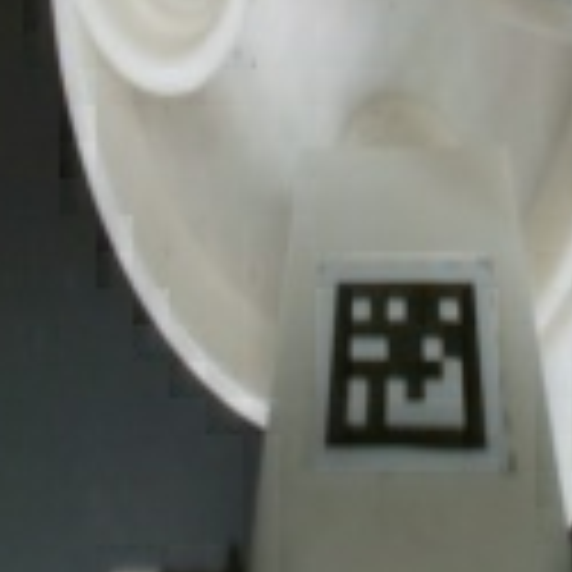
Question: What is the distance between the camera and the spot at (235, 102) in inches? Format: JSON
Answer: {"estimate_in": 6.2}

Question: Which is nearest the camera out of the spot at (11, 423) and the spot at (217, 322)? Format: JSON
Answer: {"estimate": "spot at (217, 322)"}

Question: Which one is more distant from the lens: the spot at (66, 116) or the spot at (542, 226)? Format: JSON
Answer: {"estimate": "spot at (66, 116)"}

